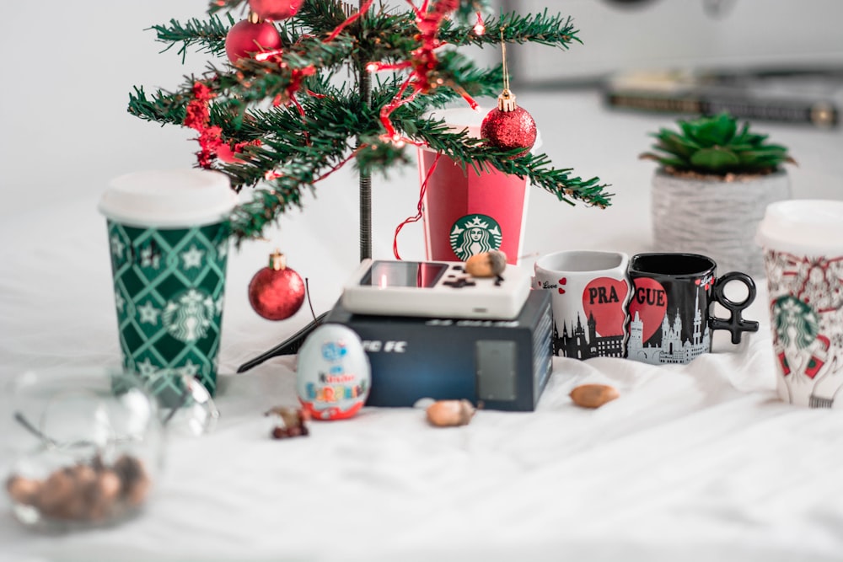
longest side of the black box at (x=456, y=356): 152 millimeters
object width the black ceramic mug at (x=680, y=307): 94 millimeters
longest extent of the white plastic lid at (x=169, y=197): 89 millimeters
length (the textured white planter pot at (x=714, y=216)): 118 millimeters
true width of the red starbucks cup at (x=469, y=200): 80 millimeters
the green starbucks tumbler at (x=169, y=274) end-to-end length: 154 millimeters
